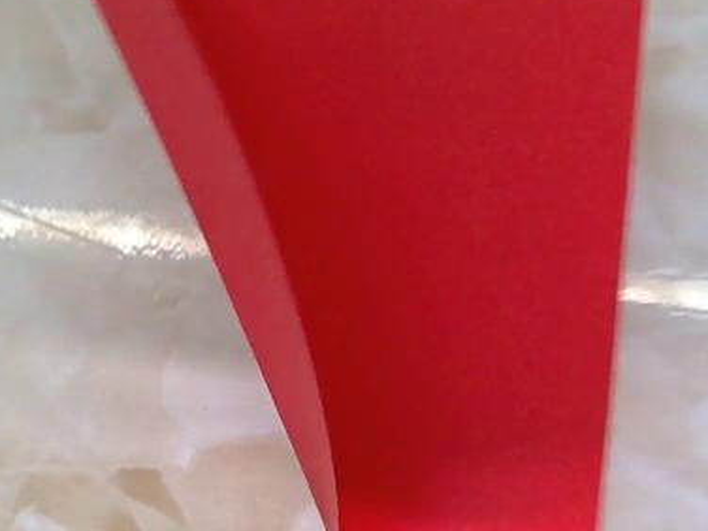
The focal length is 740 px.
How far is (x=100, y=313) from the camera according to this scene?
0.453 ft

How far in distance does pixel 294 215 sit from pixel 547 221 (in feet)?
0.14

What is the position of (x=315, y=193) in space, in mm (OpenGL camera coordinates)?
(-6, 12, -124)

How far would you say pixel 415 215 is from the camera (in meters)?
0.12

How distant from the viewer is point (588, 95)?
12.6 cm

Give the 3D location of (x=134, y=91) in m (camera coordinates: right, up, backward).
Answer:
(-0.039, 0.031, -0.134)

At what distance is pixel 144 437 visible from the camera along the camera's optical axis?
140 mm

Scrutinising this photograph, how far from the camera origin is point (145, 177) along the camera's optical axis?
135 mm

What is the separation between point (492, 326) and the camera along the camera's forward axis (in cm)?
12.2

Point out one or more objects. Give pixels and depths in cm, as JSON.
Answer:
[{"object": "red paper", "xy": [422, 270], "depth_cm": 12.1}]

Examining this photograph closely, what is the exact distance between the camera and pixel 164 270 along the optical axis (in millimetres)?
137

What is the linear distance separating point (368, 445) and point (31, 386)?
0.07 m

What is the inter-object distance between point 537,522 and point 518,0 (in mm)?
88

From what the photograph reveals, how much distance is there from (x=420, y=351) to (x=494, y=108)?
0.134 ft

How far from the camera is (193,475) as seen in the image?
14.0cm
